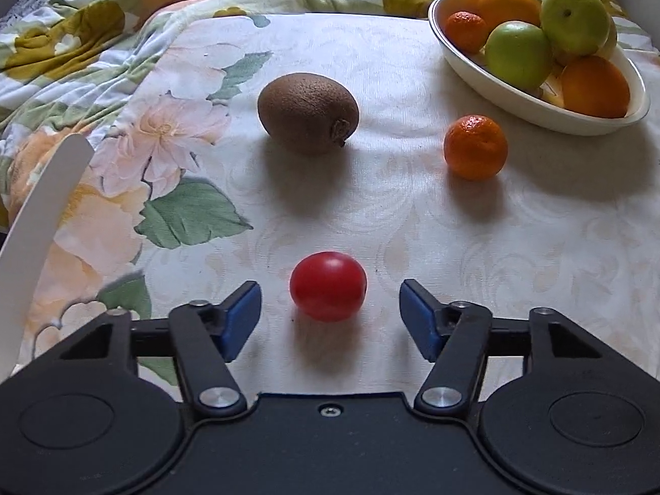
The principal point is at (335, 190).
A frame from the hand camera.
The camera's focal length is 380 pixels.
Prompt: The camera defines the axes x right, y down, z forward. What's the position of the mandarin relative to it in inches?
Response: (3.0, -1.2, 7.4)

